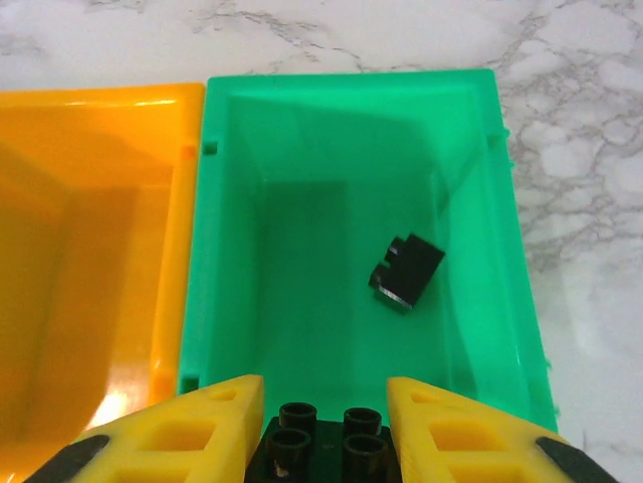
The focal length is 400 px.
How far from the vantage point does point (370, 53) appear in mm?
264

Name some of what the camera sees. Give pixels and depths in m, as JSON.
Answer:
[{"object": "black lego", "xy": [326, 449], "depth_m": 0.092}]

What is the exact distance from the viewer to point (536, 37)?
259 millimetres

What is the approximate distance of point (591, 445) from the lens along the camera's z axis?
0.188m

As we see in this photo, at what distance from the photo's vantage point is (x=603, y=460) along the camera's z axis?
186 mm

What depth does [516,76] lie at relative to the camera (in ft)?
0.824

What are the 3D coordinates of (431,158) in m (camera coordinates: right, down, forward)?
(0.057, -0.045, 0.204)

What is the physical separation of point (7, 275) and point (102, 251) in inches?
1.82

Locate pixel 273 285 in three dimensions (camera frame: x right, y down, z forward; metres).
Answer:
(-0.026, 0.022, 0.217)

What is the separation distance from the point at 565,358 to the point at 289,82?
0.190m

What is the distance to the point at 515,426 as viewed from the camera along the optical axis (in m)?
0.068

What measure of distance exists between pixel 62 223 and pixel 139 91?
112mm

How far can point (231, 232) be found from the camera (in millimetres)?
161

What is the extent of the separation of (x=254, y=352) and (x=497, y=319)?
118 millimetres

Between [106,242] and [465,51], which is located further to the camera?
[465,51]

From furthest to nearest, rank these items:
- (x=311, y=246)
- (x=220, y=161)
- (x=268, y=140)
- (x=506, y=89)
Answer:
1. (x=506, y=89)
2. (x=311, y=246)
3. (x=268, y=140)
4. (x=220, y=161)

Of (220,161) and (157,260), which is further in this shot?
(157,260)

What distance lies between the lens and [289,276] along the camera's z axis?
218 mm
